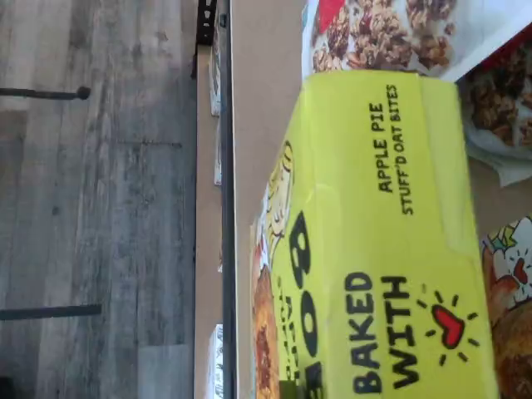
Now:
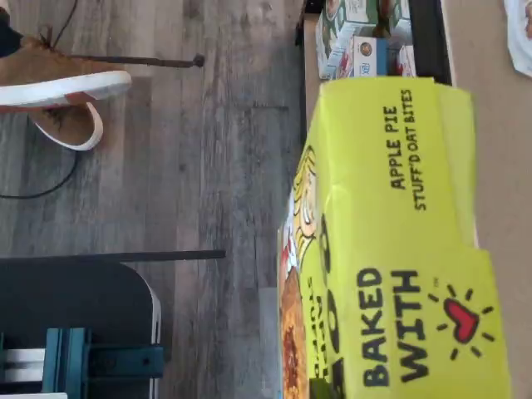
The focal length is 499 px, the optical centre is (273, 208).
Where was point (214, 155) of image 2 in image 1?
[94, 196]
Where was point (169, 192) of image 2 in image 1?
[39, 239]
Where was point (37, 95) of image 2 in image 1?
out of view
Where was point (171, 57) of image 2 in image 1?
[52, 89]
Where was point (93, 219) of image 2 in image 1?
out of view
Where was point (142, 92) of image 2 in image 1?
[15, 127]
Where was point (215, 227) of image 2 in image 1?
[91, 278]
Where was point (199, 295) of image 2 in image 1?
[68, 358]
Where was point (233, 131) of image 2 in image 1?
[118, 170]
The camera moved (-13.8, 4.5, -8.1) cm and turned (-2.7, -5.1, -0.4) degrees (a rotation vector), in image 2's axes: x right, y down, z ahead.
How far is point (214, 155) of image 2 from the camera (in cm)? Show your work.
In image 1: (94, 196)
Lens distortion: small
Corrected for the turn = (94, 196) rotated by (2.7, 5.1, 0.4) degrees = (143, 172)
Disparity in x = 143 − 214 = -71 px
Pixels from centre = 143 − 273 = -130 px
Depth = (focal length × move right − pixels from centre × move ahead) / disparity = (499 × (-13.8) − (-130) × (-8.1)) / (-71) = (-6886.2 − 1053) / (-71) = -7939.2 / (-71) = 111.8 cm
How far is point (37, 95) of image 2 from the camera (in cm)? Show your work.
In image 1: out of view, so can't triangulate
Depth ≈ 96.2 cm
